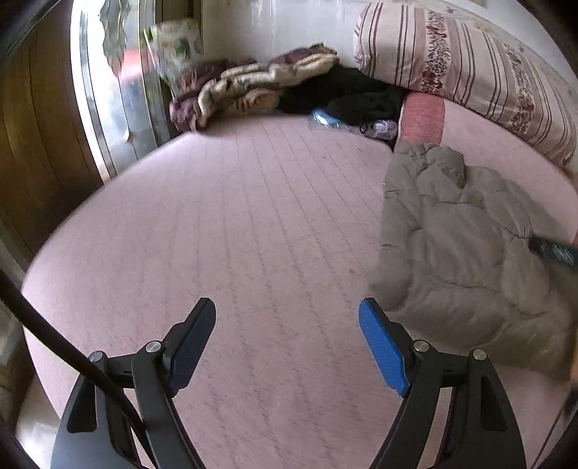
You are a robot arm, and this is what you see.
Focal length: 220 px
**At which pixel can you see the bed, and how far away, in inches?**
224,224, 11 inches

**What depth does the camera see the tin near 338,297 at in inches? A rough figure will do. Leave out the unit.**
not visible

